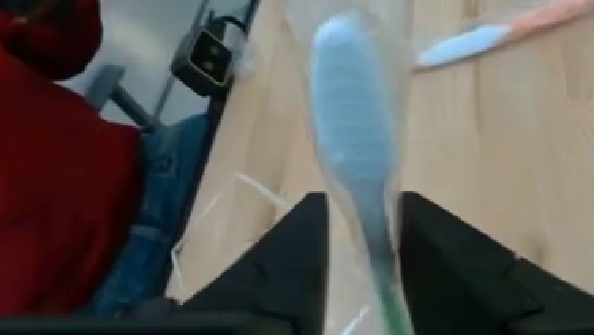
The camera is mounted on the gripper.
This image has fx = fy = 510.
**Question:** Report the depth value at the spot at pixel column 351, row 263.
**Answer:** 0.284 m.

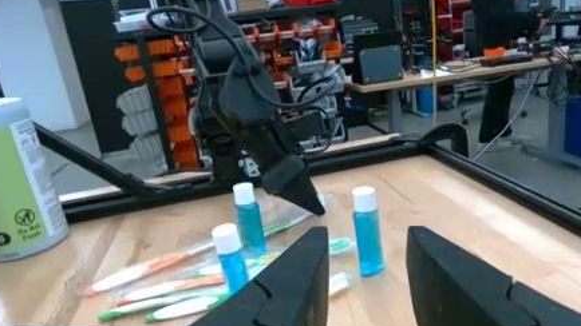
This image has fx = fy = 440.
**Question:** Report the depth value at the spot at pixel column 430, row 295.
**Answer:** 0.083 m.

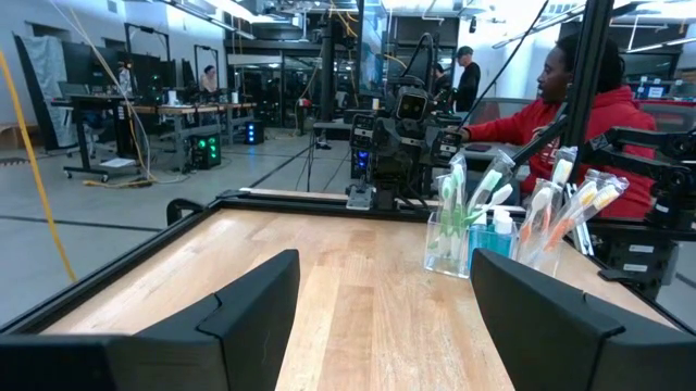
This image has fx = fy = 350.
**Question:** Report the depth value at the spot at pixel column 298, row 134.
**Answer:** 5.903 m.

